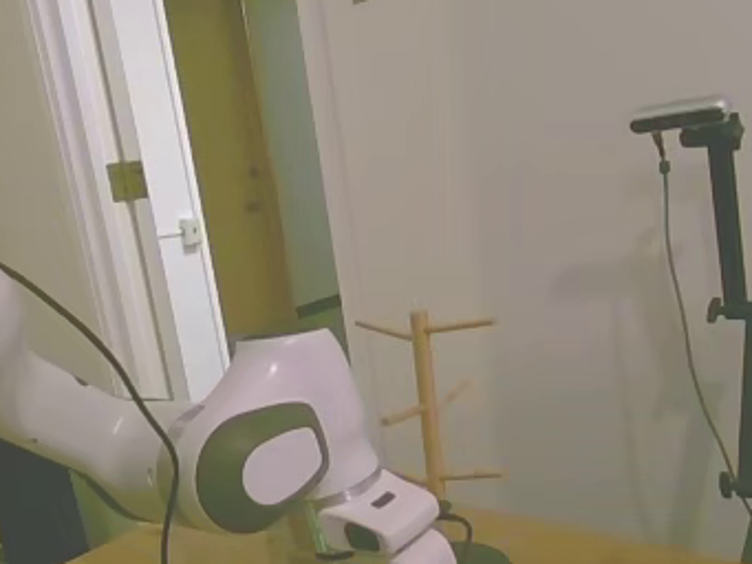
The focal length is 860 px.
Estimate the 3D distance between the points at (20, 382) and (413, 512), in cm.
29.4
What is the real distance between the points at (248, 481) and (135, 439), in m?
0.112
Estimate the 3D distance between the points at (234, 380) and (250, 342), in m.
0.035
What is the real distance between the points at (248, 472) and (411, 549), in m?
0.147
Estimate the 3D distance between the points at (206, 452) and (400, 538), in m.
0.161
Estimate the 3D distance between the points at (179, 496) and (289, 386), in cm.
11.1
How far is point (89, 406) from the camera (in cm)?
63.4
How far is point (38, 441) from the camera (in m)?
0.605
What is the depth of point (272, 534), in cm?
76.6
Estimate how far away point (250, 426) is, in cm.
59.4
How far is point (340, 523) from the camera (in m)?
0.664
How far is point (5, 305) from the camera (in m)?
0.478
